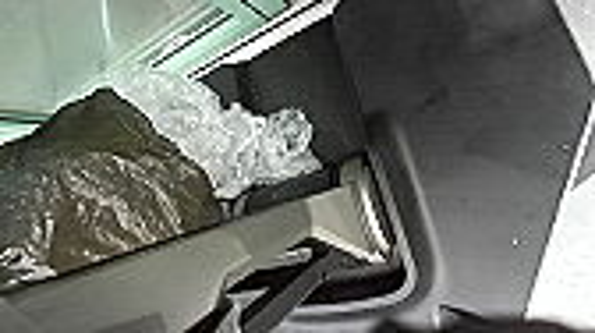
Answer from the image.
The surface at (231, 239) sits 19 centimeters from the camera.
Seen from the camera, the surface at (444, 40) lies at a depth of 38 centimeters.
By my estimate, the surface at (122, 271) is 13 centimeters from the camera.
The camera's distance to the surface at (490, 263) comes out to 36 centimeters.
Going straight from the surface at (394, 210) to the surface at (490, 263) covers 12 centimeters.
